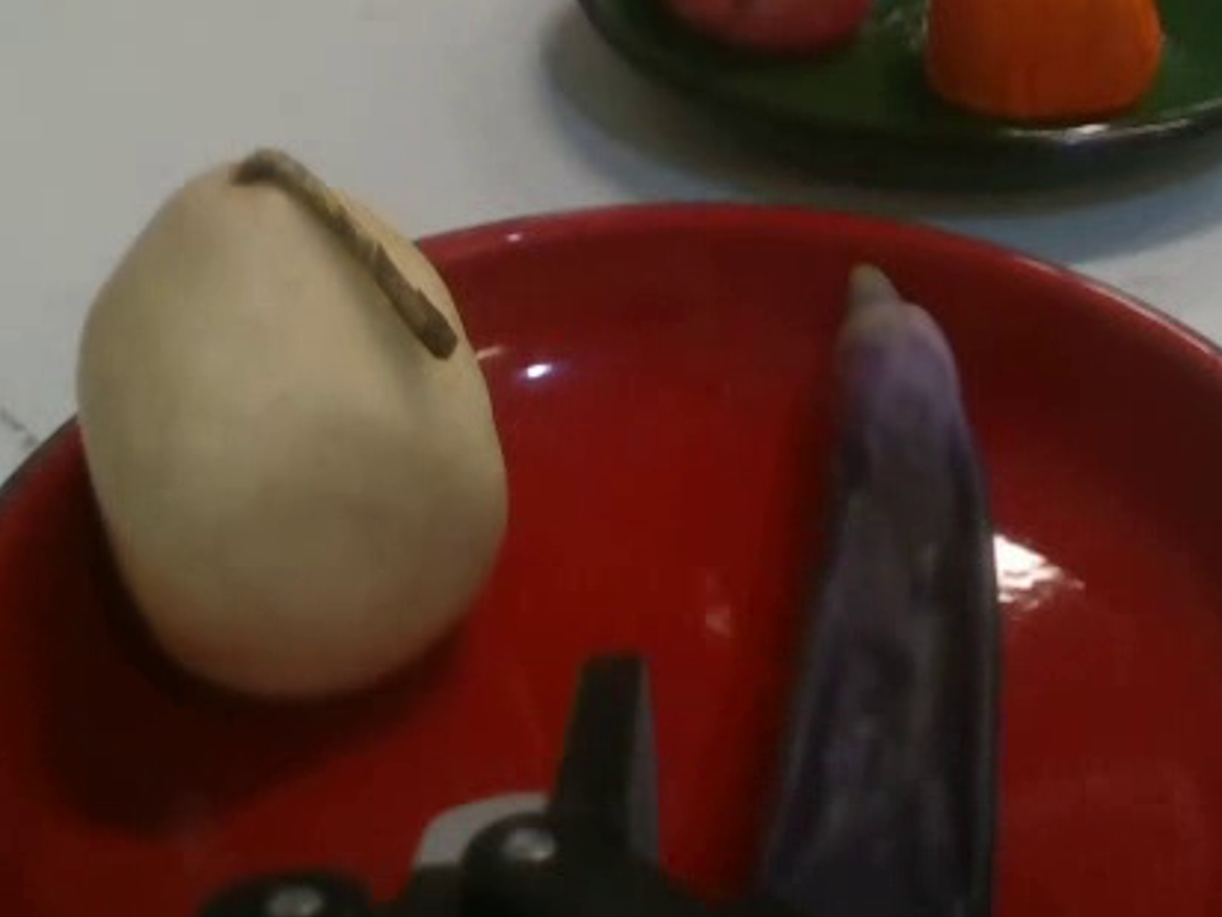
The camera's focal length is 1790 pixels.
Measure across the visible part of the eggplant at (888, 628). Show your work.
True span ≈ 3.0 cm
Endpoints: (807, 620), (999, 639)
Span in pixels = sqrt((999 - 807)^2 + (639 - 620)^2) = 193 px
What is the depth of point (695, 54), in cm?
50.5
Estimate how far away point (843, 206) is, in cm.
45.0
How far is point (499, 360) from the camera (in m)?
0.38
